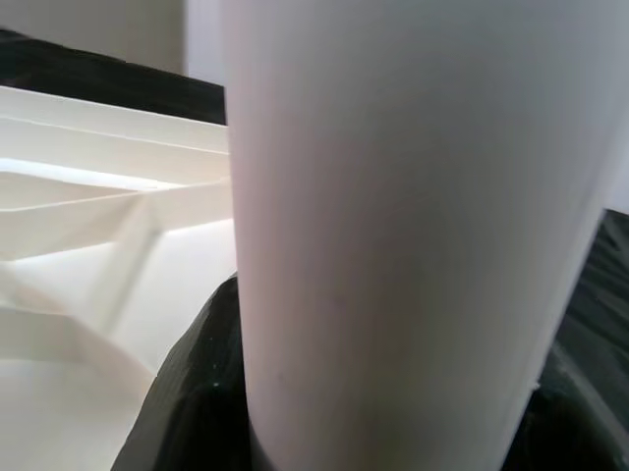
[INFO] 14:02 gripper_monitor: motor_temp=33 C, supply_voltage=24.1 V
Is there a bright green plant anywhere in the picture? No
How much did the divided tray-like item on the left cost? Can't tell from the photo
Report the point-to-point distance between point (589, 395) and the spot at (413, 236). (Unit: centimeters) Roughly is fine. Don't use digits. four centimetres
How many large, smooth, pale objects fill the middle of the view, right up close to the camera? One
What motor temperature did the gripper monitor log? 33 C
